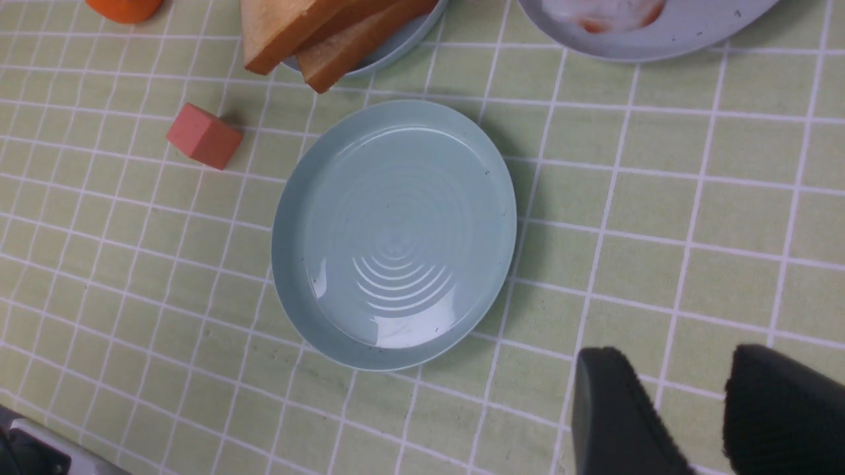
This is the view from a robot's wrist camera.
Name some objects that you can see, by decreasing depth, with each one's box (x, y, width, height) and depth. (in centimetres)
red block: [166, 103, 76, 67], 47.1 cm
light blue plate: [283, 0, 165, 77], 43.4 cm
bread slice: [296, 0, 142, 94], 43.0 cm
light blue plate: [271, 100, 246, 271], 41.9 cm
gray plate: [519, 0, 259, 63], 36.3 cm

